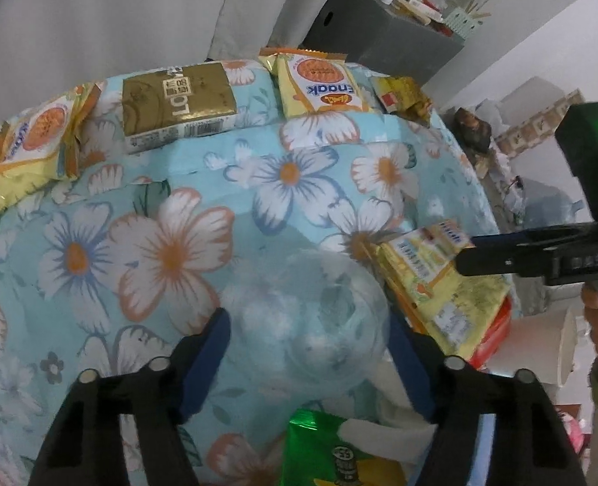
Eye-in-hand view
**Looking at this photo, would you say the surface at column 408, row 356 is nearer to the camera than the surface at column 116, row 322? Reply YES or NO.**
YES.

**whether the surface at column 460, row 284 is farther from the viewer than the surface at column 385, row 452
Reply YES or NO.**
YES.

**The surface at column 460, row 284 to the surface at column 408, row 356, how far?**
8.3 cm.

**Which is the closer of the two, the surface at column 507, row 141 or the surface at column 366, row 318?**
The surface at column 366, row 318.

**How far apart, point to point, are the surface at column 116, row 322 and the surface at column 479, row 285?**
21.2 cm.

